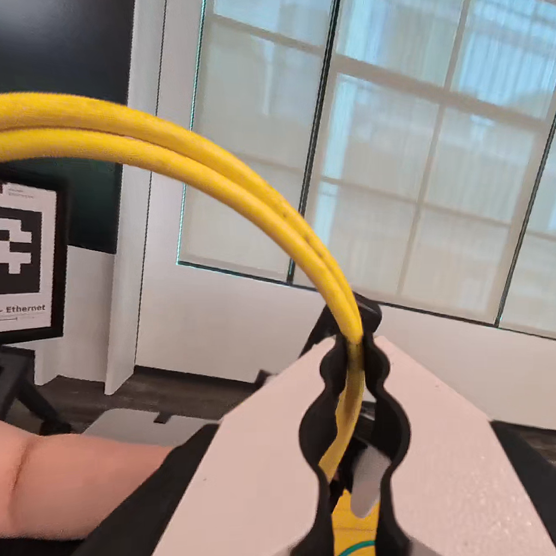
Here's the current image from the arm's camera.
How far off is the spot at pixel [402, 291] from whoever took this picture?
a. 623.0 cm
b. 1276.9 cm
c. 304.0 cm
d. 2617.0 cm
c
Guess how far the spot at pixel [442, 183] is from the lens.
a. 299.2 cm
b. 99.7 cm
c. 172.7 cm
a
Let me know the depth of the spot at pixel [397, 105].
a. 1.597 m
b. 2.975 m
b
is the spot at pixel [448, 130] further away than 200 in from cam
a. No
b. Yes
a
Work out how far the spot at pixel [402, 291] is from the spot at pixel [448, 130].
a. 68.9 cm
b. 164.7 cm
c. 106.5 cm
c
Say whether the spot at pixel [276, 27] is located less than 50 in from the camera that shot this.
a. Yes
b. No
b
